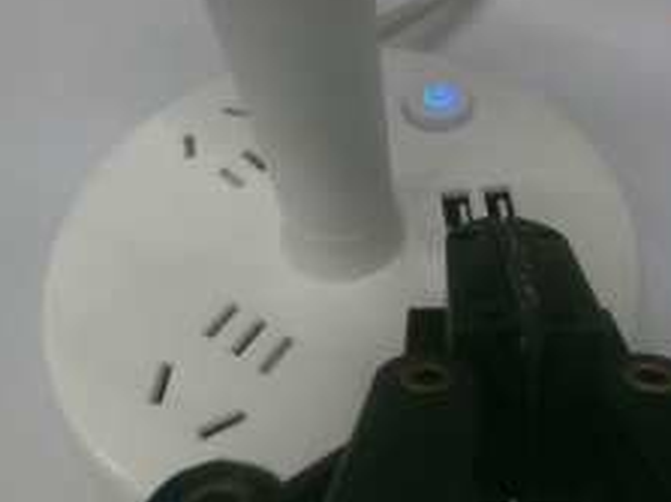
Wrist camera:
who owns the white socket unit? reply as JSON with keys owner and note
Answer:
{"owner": null, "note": "can't tell who owns it from a photo"}
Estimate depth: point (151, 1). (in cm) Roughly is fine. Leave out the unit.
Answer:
23
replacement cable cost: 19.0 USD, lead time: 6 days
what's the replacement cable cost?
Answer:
19.0 USD
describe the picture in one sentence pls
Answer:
A black gripper reaches over a round white base with power sockets, two USB ports, a glowing blue power button and a thick white post rising from it.
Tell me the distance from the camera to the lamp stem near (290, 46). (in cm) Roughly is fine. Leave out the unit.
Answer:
8
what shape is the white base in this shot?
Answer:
The base is round, like a flat disc.
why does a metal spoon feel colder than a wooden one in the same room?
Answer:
Metal conducts heat away from your hand faster than wood does.
